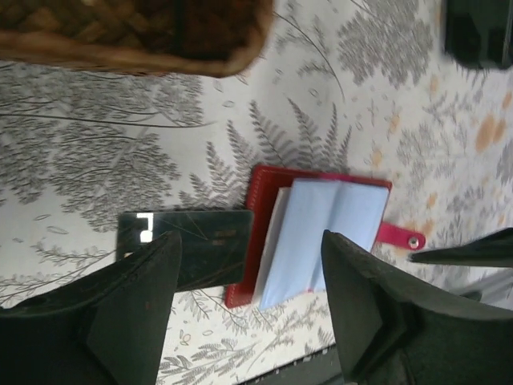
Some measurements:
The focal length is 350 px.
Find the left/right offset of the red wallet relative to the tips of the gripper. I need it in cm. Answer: 1.1 centimeters to the right
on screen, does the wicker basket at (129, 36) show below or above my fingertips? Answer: above
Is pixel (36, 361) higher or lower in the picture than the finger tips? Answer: lower
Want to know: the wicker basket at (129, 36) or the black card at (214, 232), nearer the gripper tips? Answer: the black card
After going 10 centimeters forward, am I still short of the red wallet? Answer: no
